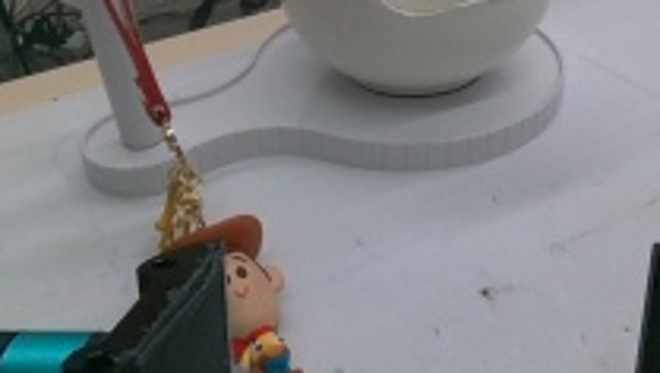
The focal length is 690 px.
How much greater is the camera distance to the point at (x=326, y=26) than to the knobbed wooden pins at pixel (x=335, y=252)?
I can't tell, because I don't see any knobbed wooden pins.
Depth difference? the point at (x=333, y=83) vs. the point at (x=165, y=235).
9 centimeters.
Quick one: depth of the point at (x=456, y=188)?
31 centimeters.
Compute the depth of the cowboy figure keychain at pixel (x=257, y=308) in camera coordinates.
23 centimeters.
